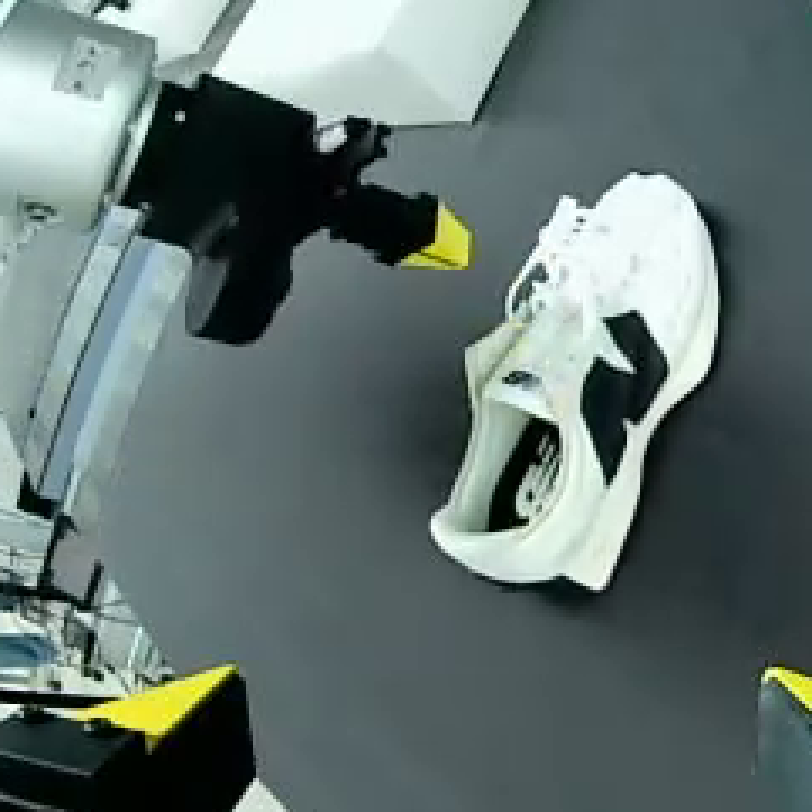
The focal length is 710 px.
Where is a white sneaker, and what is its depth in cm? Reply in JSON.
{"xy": [601, 345], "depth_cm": 41.0}
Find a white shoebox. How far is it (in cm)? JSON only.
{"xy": [392, 8], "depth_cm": 55.2}
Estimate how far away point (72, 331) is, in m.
1.269
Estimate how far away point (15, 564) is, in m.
1.912
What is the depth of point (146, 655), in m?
1.970
